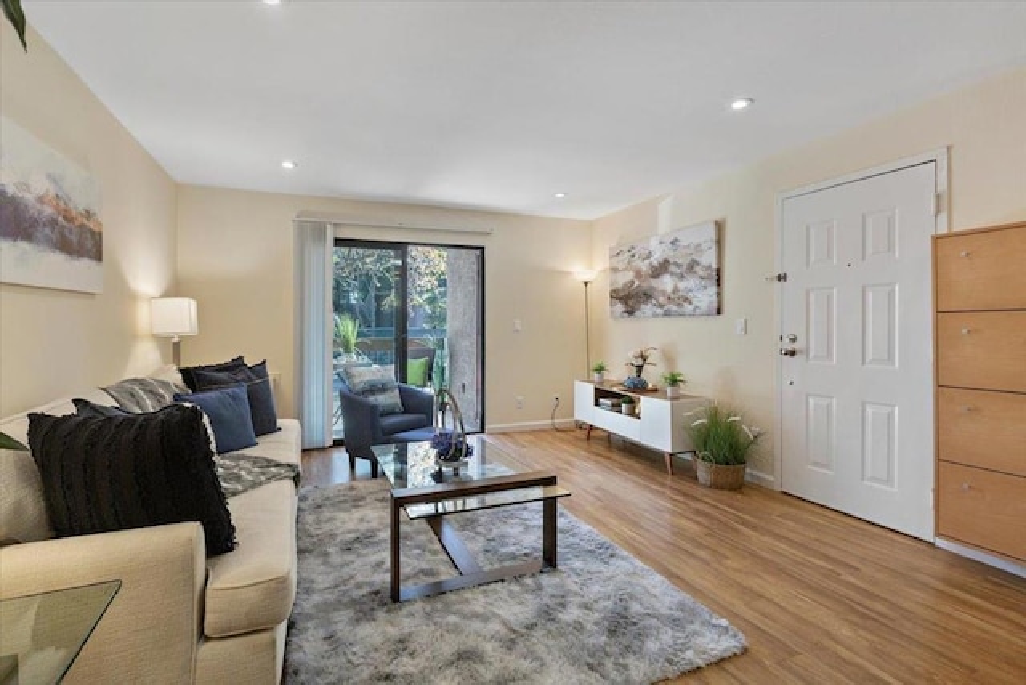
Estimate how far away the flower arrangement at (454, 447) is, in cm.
264.1
